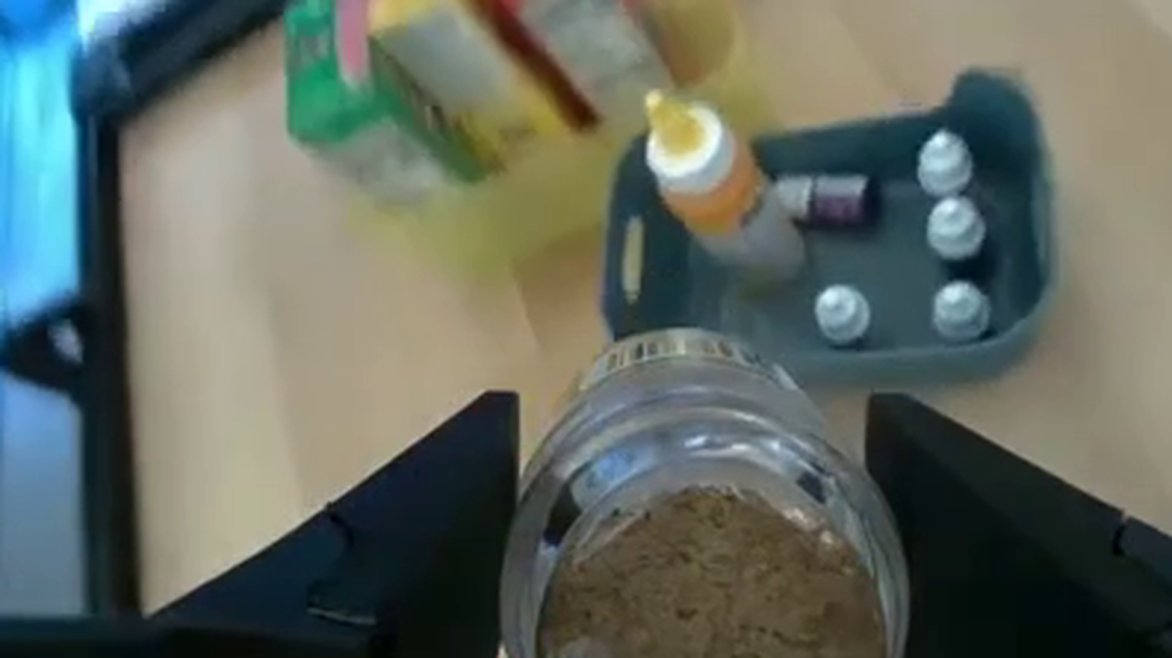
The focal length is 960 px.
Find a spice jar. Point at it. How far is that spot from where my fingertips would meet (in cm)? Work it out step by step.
Where the fingertips would meet: pixel (688, 436), depth ≈ 11.0 cm
Spice jar: pixel (704, 559), depth ≈ 8.1 cm
Ahead = object depth - fingertip depth = 8.1 - 11.0 = -2.9 cm
Right of the fingertips ≈ -0.1 cm
Down from the fingertips ≈ 0.5 cm
Distance = sqrt(ahead^2 + right^2 + down^2) = sqrt((-2.9)^2 + (-0.1)^2 + 0.5^2) = 2.9 cm
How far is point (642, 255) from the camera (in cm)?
38.0
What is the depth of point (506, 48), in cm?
39.1
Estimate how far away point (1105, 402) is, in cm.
32.2
